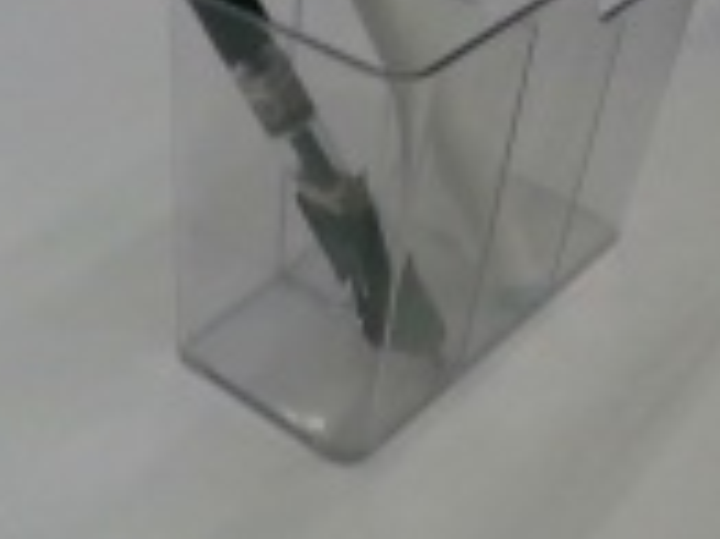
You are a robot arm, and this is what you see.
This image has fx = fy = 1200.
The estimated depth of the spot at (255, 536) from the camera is 26 cm.
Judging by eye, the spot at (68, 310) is 31 cm from the camera.
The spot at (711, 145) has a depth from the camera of 40 cm.
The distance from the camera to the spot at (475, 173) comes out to 25 cm.
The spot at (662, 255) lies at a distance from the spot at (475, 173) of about 12 cm.
